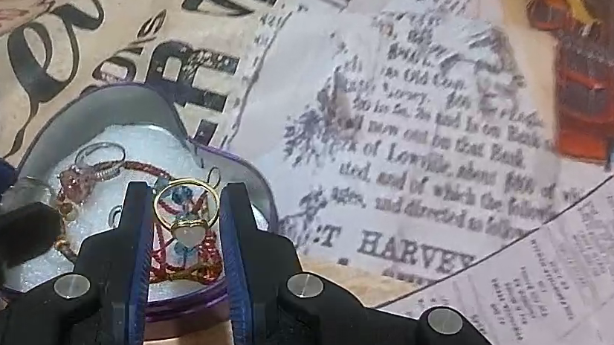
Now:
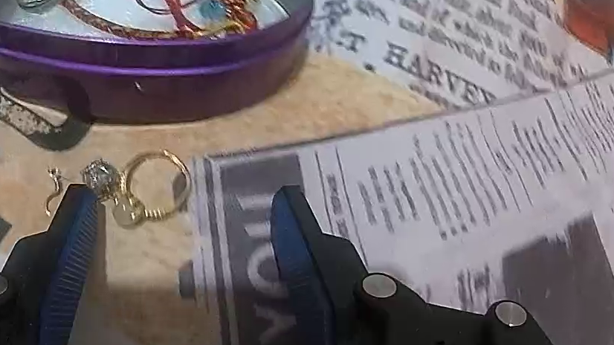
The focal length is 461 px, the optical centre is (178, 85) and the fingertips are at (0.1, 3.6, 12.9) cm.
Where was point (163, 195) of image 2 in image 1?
out of view
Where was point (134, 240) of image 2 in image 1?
out of view
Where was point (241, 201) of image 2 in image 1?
out of view
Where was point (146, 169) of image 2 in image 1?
out of view
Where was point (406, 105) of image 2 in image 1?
[378, 292]
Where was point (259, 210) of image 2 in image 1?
out of view
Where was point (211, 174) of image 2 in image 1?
out of view
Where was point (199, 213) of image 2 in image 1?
out of view
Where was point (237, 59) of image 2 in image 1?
[208, 300]
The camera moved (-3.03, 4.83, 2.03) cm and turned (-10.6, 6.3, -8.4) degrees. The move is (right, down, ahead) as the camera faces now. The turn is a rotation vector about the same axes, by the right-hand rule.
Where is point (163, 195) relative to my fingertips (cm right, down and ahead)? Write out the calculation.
Match in image 1: out of view, so can't triangulate
Estimated depth ≈ 12.8 cm
Right of the camera = (x - centre x) * depth / focal length = (163 - 178) * 12.8 / 461 = -0.4 cm
Down from the camera = (y - centre y) * depth / focal length = (195 - 85) * 12.8 / 461 = 3.1 cm
Offset = (right, down, depth) - fingertips = (-0.4, 3.1, 12.8) - (0.1, 3.6, 12.9) = (-0.5, -0.5, -0.1) cm
If I closed now, would that point be between the fingertips? yes
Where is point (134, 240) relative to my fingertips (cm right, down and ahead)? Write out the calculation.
Match in image 1: out of view, so can't triangulate
Estimated depth ≈ 12.0 cm
Right of the camera ≈ -1.2 cm
Down from the camera ≈ 4.2 cm
Offset = (right, down, depth) - fingertips = (-1.2, 4.2, 12.0) - (0.1, 3.6, 12.9) = (-1.3, 0.6, -0.9) cm
If I closed now, would that point be between the fingertips? yes
